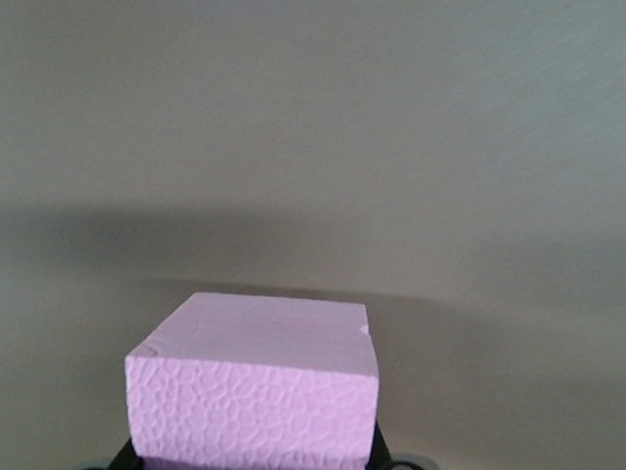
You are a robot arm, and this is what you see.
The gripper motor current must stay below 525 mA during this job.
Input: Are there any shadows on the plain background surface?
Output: Yes, there are soft dark shadows across it.
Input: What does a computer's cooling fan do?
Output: It moves air over or away from hot parts to keep them from overheating.
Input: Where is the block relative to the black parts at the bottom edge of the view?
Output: The block is between the black parts, which show at its lower left and lower right.
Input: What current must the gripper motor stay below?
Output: 525 mA
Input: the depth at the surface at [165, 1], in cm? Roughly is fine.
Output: 20 centimetres.
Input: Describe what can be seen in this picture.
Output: A pink block with a bumpy, pebbled front face and a smoother top sits at the bottom of the view. Small black parts show on both sides of its lower edge. Behind it is a plain grey-beige surface with soft shadows.
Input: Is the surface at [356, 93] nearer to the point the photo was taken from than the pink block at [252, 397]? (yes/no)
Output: No.
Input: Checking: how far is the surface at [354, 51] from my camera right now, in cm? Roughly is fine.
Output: 20 centimetres.
